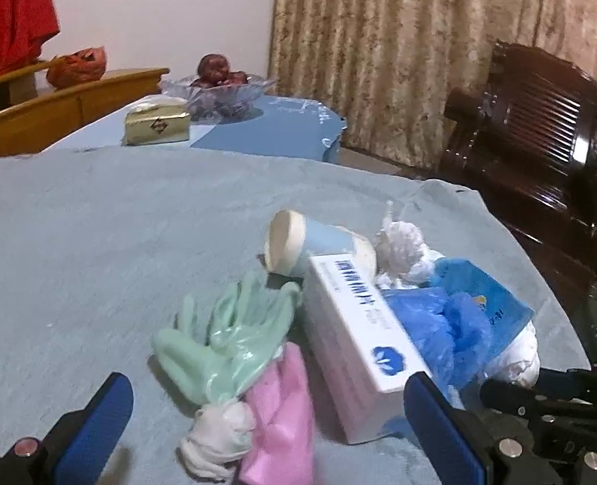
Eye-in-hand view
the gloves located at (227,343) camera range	18.8 cm
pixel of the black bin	not in view
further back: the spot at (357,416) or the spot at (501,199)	the spot at (501,199)
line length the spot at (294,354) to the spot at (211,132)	55.4 cm
